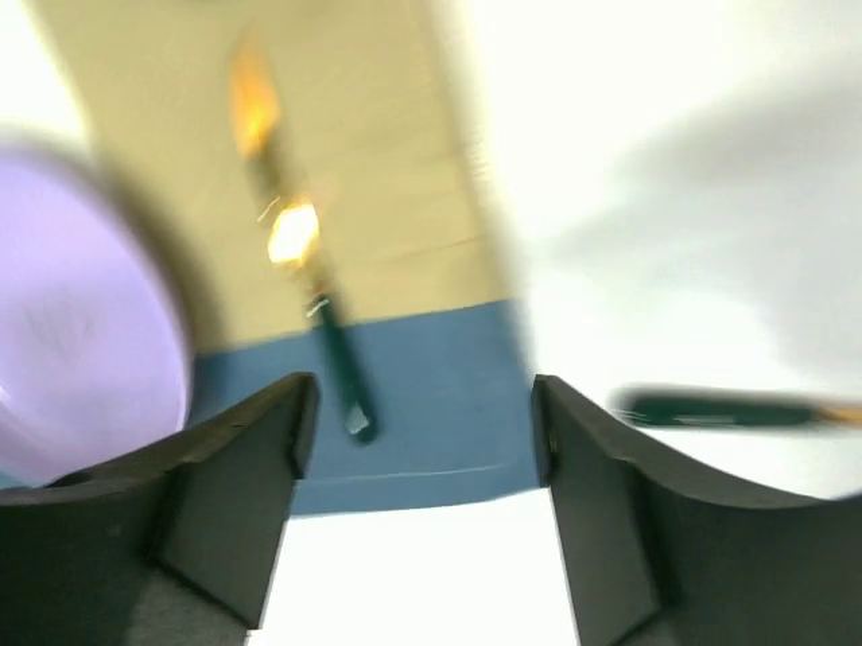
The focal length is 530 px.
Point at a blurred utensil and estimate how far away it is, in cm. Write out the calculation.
Location: (727, 408)
Endpoints: (739, 428), (740, 393)
Size in the image = √((740 − 739)² + (428 − 393)²) = 35 px
Real size ≈ 1.6 cm
Depth = focal length × real size ÷ size in the image = 530 × 1.6 ÷ 35 = 24.2 cm
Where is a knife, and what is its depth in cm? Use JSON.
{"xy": [345, 370], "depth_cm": 26.6}
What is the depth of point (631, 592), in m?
0.08
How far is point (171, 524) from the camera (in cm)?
7.7
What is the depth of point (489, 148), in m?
0.22
